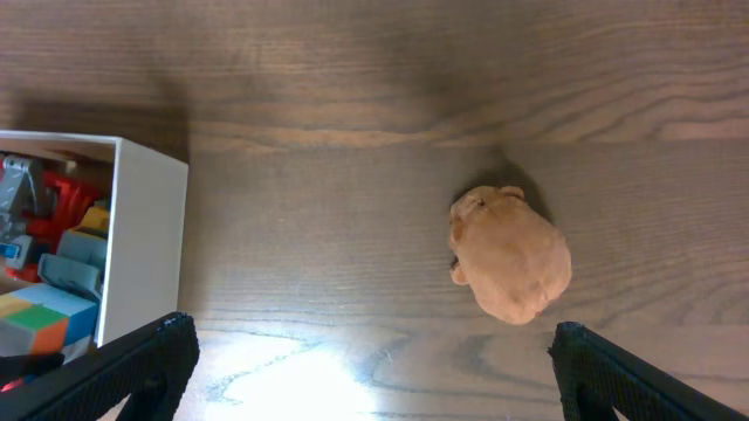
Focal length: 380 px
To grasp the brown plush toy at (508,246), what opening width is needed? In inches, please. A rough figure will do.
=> The brown plush toy at (508,246): about 4 inches.
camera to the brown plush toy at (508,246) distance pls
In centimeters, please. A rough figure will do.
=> Estimated at 28 centimeters.
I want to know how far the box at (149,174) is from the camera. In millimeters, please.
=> I'd estimate 299 millimeters.
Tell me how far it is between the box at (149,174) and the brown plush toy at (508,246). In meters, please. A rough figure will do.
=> Close to 0.28 meters.
